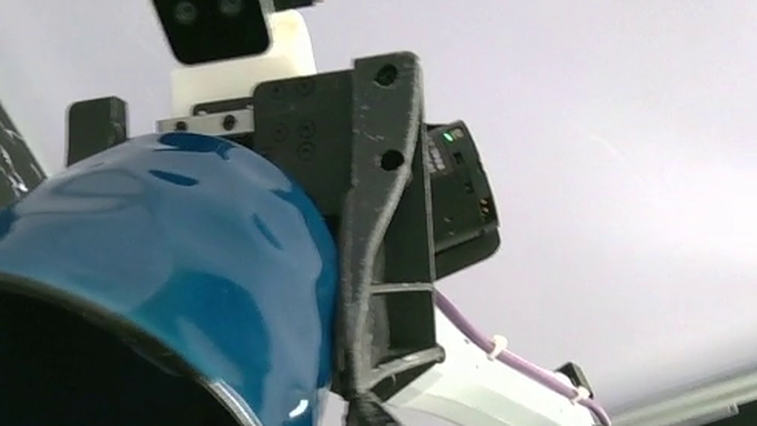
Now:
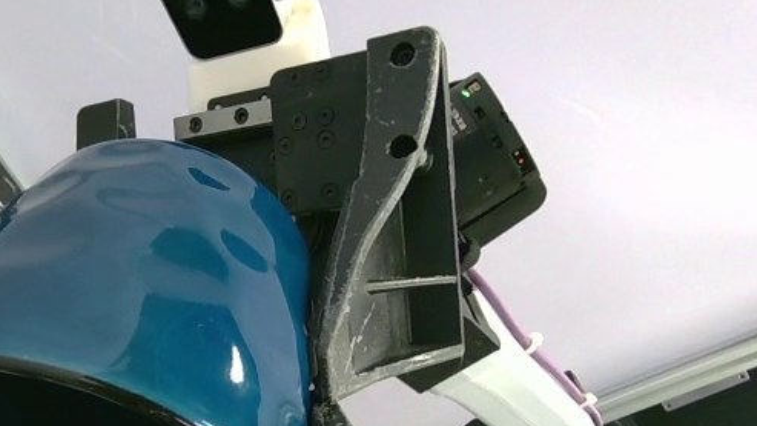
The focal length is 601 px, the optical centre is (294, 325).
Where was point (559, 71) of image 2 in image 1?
[581, 103]
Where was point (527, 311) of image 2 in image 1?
[531, 332]
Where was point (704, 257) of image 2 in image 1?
[704, 292]
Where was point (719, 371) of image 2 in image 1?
[711, 403]
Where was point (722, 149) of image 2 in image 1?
[730, 190]
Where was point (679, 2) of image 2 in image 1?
[701, 46]
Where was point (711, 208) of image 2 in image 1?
[715, 245]
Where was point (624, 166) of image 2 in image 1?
[635, 199]
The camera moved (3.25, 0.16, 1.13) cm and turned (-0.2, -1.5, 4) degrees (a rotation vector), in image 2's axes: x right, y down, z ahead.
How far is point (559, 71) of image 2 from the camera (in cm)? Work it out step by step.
Same point in image 1: (581, 103)
Lens distortion: small
With the camera's turn undone = (581, 103) rotated by (0.2, 1.5, -4) degrees = (584, 77)
Disparity in x = 584 - 559 = 25 px
Pixels from centre = 584 - 294 = 290 px
Depth = (focal length * move right - pixels from centre * move ahead) / disparity = (601 * 3.25 - 290 * 1.13) / 25 = (1953.25 - 327.7) / 25 = 1625.55 / 25 = 65.0 cm
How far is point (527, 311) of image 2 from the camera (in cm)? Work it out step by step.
Same point in image 1: (531, 332)
Lens distortion: small
With the camera's turn undone = (531, 332) rotated by (0.2, 1.5, -4) degrees = (549, 313)
Disparity in x = 549 - 527 = 22 px
Pixels from centre = 549 - 294 = 255 px
Depth = (focal length * move right - pixels from centre * move ahead) / disparity = (601 * 3.25 - 255 * 1.13) / 22 = (1953.25 - 288.15) / 22 = 1665.1 / 22 = 75.7 cm
